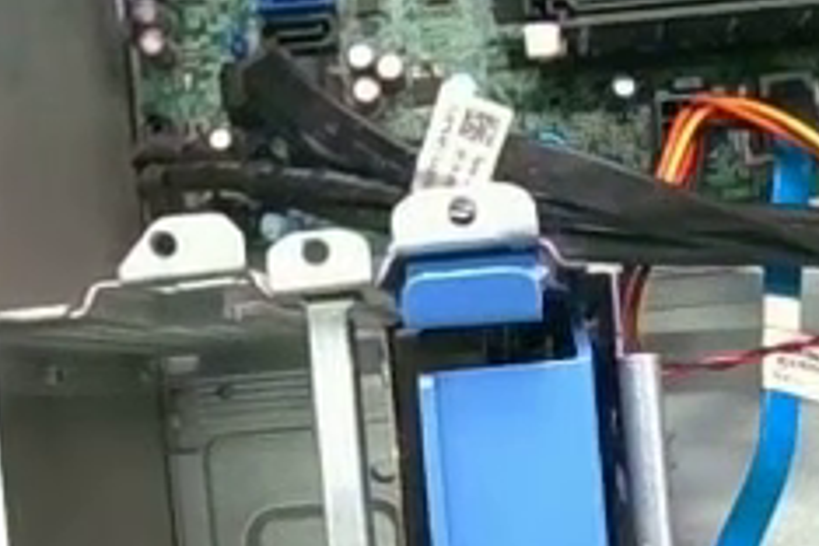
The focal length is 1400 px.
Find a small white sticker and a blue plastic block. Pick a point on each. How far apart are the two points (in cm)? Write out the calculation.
Small white sticker: at (470, 127), depth ≈ 23.4 cm
Blue plastic block: at (516, 467), depth ≈ 16.8 cm
Gap across the image ≈ 5.5 cm
Depth gap = 23.4 - 16.8 = 6.6 cm
Total distance = sqrt(gap across the image^2 + depth gap^2) = sqrt(5.5^2 + 6.6^2) = 8.6 cm
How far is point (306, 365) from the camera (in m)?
0.322
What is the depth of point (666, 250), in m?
0.249
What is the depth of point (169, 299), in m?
0.180
